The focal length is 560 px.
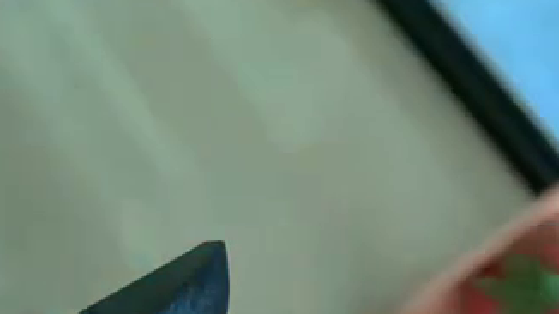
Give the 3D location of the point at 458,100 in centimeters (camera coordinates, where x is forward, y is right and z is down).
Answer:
(31.1, 10.4, -3.3)

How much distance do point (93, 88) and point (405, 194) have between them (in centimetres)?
17.4

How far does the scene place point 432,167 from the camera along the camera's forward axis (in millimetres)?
296

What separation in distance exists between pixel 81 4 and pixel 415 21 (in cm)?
18.8

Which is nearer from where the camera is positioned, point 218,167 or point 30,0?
point 218,167

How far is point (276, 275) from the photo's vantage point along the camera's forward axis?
0.27m

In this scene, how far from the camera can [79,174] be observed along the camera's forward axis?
0.29 metres

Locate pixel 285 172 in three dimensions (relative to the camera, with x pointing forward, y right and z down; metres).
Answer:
(0.292, 0.004, 0.008)

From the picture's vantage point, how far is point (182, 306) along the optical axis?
0.276ft

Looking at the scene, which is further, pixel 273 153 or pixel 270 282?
pixel 273 153

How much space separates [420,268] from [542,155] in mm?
93

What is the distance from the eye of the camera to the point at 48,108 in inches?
11.84

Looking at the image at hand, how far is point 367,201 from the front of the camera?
0.29 m

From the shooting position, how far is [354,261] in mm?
276

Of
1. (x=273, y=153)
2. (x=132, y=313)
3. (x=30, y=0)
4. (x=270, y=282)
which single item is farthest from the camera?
(x=30, y=0)

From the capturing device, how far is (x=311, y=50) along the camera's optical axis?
31.9 centimetres

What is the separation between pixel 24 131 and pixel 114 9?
83 mm

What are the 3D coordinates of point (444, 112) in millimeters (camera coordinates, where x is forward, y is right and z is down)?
(309, 95, -25)

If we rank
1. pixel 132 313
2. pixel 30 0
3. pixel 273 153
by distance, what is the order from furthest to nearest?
pixel 30 0 → pixel 273 153 → pixel 132 313

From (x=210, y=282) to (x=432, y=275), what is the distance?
0.674 feet

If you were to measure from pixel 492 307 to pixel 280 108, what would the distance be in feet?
0.49

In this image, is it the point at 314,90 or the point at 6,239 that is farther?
the point at 314,90

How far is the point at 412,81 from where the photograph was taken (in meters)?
0.32
